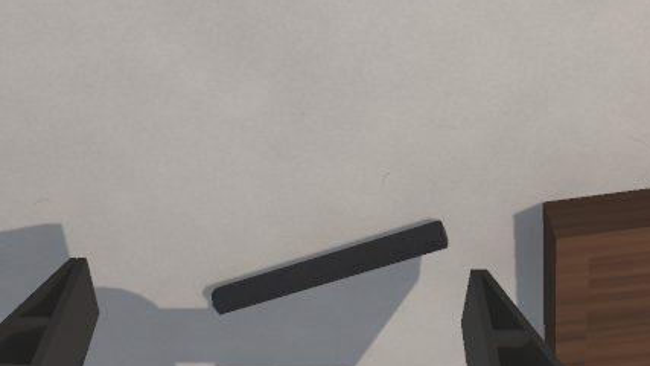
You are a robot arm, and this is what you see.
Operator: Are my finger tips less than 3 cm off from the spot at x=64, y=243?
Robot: no
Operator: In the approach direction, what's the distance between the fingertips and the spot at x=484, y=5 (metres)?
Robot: About 0.017 m, forward only.
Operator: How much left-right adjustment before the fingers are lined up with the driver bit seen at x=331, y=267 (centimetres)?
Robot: I'd say 1.0 cm right.
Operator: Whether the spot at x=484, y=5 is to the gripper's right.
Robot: yes
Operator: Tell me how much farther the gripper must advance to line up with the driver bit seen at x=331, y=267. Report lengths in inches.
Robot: 0.4 in in the pointing direction.
